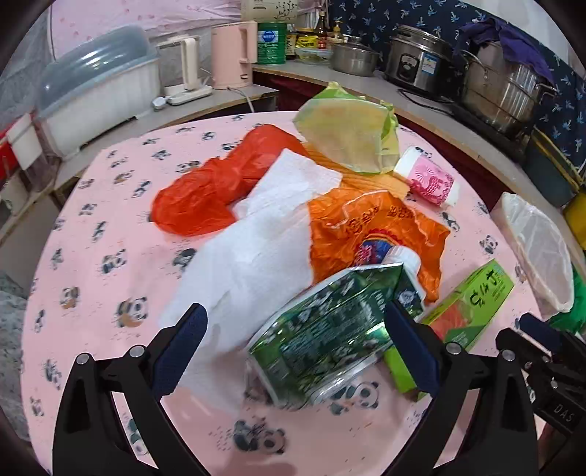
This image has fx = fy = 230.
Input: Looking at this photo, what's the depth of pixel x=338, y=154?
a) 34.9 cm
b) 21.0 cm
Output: b)
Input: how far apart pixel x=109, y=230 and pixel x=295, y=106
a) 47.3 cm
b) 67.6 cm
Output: b)
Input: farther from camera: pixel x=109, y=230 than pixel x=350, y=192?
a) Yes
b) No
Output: a)
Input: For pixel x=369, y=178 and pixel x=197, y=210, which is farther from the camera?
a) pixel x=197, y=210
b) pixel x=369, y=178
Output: b)
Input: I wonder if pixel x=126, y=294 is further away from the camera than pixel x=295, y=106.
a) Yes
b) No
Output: b)
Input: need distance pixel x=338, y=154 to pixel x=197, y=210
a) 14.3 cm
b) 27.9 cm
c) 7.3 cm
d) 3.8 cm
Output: a)
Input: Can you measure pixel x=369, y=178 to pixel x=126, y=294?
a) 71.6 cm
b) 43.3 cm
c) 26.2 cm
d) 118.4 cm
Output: c)
